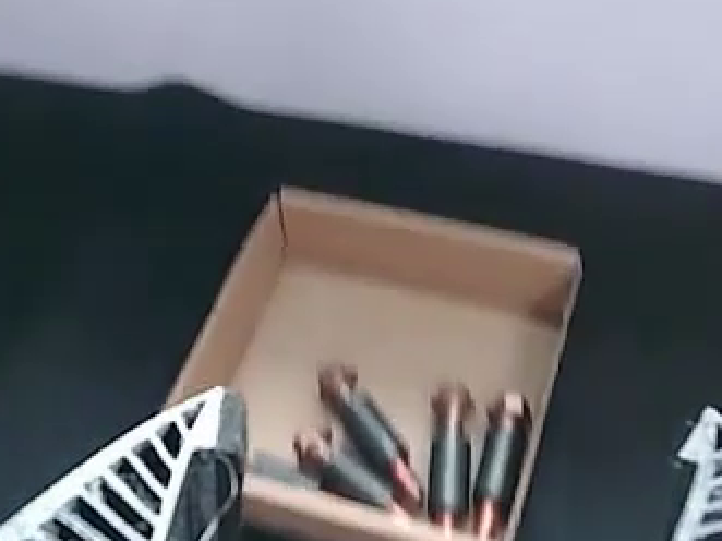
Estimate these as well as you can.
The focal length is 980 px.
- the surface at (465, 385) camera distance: 474mm
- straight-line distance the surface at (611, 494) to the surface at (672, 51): 224mm
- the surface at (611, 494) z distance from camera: 435mm
